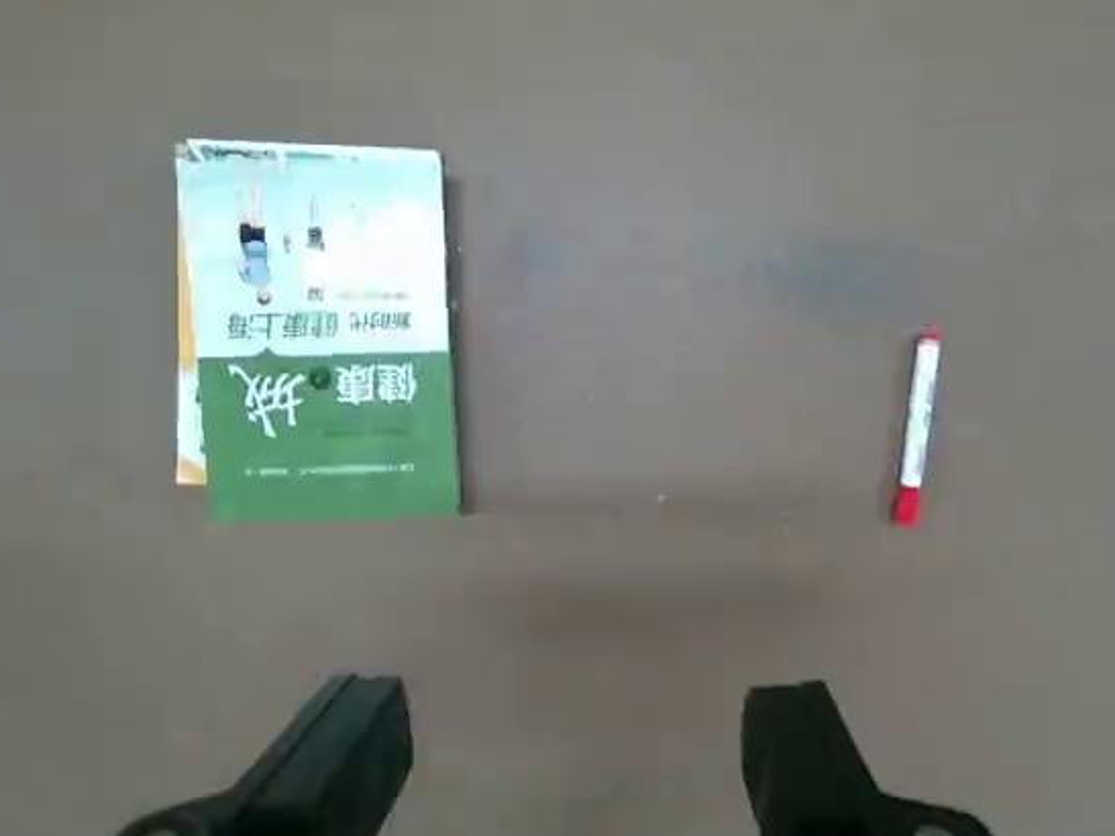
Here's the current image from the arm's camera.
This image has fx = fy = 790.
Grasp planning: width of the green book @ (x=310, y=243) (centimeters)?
17.6 cm
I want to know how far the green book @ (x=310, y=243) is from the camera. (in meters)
0.531 m
